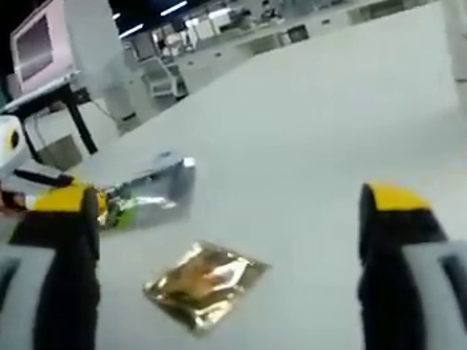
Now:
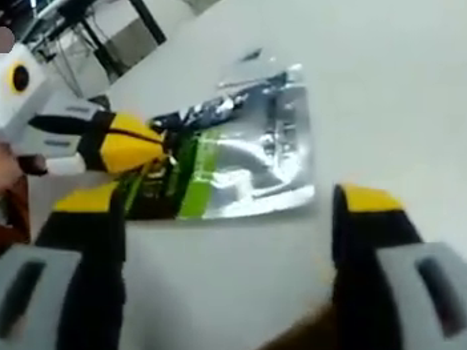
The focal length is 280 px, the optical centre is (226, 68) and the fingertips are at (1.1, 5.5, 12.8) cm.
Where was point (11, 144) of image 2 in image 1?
[0, 182]
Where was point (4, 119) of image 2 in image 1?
[2, 162]
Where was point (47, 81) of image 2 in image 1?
[25, 149]
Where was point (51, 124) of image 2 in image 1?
[27, 176]
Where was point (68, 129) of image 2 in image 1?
[41, 181]
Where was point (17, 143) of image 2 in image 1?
[5, 182]
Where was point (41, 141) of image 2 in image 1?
[24, 184]
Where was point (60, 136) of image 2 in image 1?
[37, 183]
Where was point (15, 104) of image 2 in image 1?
[9, 155]
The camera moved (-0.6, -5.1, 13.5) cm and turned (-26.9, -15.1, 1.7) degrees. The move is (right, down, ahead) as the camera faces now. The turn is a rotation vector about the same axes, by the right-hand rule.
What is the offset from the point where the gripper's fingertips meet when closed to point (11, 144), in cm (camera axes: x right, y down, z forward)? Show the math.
Match in image 1: (0, 182)
Lens distortion: too large to triangulate
Estimated depth: about 16.9 cm
Right of the camera: about -17.2 cm
Down from the camera: about 6.1 cm
From the fingertips = (right, down, depth) - fingertips = (-17.2, 6.1, 16.9) - (1.1, 5.5, 12.8) = (-18.3, 0.6, 4.1) cm
Between the fingers? no
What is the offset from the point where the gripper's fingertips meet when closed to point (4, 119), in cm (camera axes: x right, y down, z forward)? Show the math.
Match in image 1: (2, 162)
Lens distortion: too large to triangulate
Estimated depth: about 15.9 cm
Right of the camera: about -16.7 cm
Down from the camera: about 3.8 cm
From the fingertips = (right, down, depth) - fingertips = (-16.7, 3.8, 15.9) - (1.1, 5.5, 12.8) = (-17.8, -1.7, 3.1) cm
Between the fingers? no
